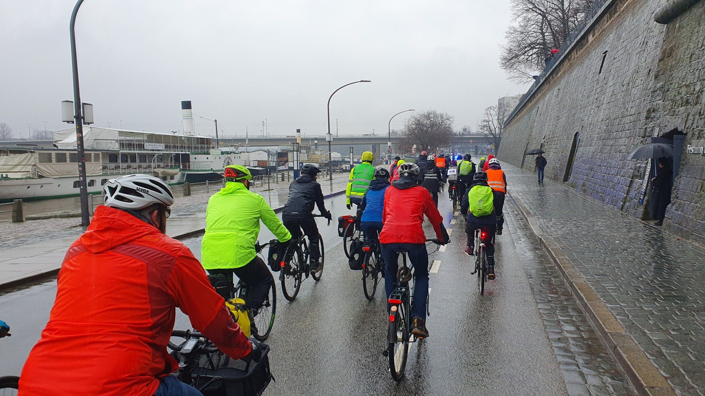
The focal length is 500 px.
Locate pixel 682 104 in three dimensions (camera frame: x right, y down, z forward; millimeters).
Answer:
(7661, -2168, 11555)

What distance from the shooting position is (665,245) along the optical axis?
9.25m

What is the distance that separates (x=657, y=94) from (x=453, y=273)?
9.27 metres

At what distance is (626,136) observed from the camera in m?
15.3

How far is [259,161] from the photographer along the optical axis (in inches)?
2625

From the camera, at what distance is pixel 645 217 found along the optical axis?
12.3m

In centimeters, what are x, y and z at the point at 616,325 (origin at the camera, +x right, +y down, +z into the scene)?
(272, 131, 512)

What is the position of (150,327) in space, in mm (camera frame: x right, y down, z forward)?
(-813, 524, 2006)

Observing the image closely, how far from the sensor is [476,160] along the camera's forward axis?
79.2 metres

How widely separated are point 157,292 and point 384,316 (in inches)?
164

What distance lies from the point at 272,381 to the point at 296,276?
2481 mm

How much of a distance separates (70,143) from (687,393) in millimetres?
50572

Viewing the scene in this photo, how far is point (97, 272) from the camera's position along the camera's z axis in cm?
198

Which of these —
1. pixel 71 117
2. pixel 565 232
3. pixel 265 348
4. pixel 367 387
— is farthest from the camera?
pixel 71 117

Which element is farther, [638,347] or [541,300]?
[541,300]

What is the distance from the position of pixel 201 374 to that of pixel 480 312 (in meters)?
4.30

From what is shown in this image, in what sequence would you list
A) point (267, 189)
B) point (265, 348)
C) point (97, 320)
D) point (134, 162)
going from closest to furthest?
point (97, 320), point (265, 348), point (267, 189), point (134, 162)

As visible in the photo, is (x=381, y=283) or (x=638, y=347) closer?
(x=638, y=347)

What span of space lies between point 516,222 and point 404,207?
1005 cm

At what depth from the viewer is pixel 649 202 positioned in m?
12.3

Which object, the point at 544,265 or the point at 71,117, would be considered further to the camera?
the point at 71,117

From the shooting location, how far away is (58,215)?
2033 cm

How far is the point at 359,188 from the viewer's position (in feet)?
30.5
